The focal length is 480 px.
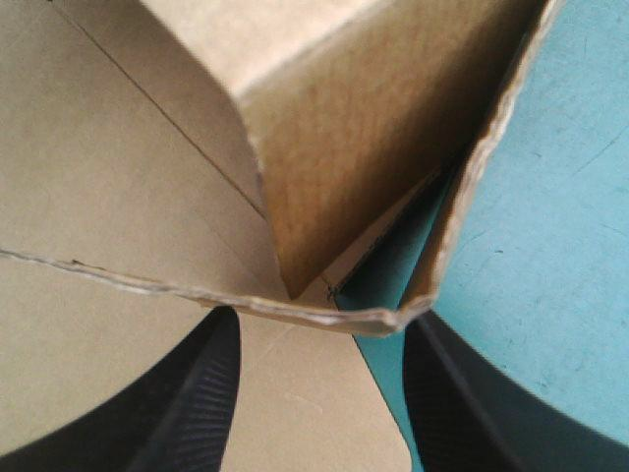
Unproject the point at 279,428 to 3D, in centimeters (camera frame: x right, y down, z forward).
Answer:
(-1.9, 11.8, 26.7)

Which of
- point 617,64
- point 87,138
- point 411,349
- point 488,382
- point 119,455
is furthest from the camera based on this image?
point 87,138

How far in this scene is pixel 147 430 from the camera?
0.226 ft

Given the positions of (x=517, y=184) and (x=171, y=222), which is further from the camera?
(x=171, y=222)

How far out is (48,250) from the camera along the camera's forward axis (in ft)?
1.015

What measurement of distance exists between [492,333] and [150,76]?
256 mm

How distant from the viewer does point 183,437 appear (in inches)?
3.04

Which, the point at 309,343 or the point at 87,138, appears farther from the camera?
the point at 87,138

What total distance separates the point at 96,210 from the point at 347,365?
18.1 cm

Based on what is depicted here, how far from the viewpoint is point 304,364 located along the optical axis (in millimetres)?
269

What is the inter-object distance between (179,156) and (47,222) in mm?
96

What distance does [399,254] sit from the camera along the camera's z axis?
0.893ft

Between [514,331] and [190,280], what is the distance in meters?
0.183

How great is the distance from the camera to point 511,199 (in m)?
0.263

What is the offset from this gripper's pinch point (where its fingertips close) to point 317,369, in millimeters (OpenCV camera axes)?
(1, 54, 145)

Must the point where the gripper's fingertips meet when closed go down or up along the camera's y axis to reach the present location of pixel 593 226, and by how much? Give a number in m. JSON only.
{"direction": "up", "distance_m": 0.025}

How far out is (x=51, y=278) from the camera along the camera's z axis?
306 mm

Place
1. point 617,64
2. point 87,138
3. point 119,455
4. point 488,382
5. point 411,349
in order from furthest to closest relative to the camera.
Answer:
1. point 87,138
2. point 617,64
3. point 411,349
4. point 488,382
5. point 119,455

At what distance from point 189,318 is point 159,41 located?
177 mm

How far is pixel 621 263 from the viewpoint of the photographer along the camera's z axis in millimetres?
248

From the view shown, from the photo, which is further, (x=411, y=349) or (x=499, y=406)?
(x=411, y=349)

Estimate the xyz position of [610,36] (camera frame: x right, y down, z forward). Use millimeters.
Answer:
(161, -95, 265)

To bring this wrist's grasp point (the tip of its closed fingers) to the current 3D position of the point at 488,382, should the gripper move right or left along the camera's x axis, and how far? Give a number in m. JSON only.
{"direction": "right", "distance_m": 0.029}

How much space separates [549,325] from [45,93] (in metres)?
0.338

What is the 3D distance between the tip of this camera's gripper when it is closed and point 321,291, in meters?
0.155

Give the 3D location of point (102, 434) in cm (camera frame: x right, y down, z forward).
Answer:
(-2.9, 3.1, 6.8)

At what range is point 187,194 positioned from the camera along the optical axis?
11.74 inches
